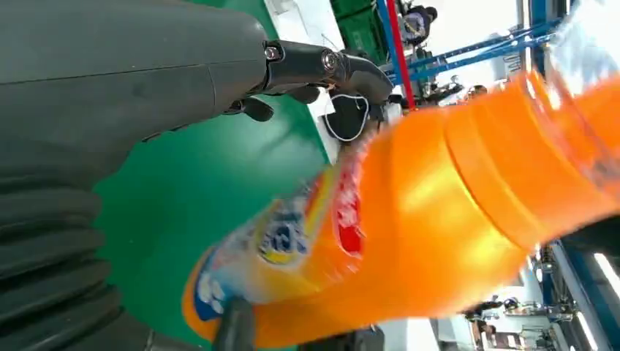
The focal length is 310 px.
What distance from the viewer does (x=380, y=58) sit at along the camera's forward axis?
247.2 centimetres
